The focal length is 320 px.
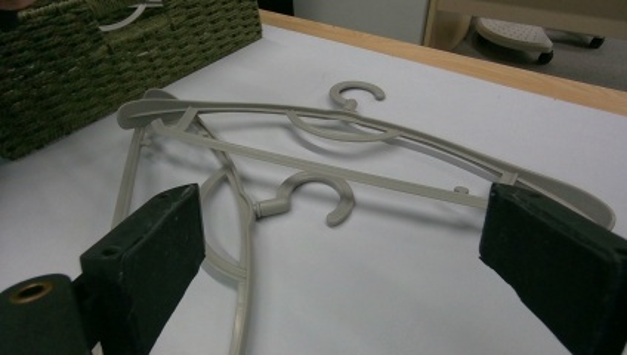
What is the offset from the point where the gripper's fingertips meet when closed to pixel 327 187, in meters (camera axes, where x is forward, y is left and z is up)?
(0.168, -0.004, -0.002)

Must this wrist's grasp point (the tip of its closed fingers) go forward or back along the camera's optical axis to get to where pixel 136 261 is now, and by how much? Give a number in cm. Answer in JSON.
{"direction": "back", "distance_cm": 4.9}

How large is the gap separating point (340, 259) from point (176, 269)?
164mm

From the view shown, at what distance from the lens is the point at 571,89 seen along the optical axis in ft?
1.274

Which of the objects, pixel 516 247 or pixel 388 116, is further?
pixel 388 116

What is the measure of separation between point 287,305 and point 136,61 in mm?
350

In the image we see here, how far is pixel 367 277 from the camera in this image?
8.60 inches

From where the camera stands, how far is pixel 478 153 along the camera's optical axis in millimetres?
276

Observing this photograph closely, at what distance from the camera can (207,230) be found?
0.256 meters

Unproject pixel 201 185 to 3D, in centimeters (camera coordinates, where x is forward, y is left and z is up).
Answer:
(28.4, 9.8, -0.7)

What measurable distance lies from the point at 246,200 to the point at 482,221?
0.186m

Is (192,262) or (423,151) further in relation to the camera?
(423,151)

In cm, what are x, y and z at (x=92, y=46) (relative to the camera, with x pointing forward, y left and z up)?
(34.9, 24.1, 14.3)

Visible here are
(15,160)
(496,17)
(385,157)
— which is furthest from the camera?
(496,17)

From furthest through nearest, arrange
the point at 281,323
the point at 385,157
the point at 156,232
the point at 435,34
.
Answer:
the point at 435,34 > the point at 385,157 > the point at 281,323 > the point at 156,232

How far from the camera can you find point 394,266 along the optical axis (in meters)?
0.223

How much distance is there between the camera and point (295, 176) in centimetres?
28.7

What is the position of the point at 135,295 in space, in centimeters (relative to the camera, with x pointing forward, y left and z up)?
(6.3, 3.5, -2.3)

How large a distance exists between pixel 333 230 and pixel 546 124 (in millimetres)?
244

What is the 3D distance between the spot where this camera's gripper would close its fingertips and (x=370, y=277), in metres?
0.126

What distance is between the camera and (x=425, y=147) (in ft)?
1.008

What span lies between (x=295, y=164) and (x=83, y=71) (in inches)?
10.83

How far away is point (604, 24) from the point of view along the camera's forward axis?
1021mm

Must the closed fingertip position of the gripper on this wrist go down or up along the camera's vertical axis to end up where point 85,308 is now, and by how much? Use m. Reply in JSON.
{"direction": "down", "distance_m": 0.018}

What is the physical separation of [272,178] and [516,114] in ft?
0.848

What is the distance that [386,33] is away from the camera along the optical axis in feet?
4.940

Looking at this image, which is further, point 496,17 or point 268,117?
point 496,17
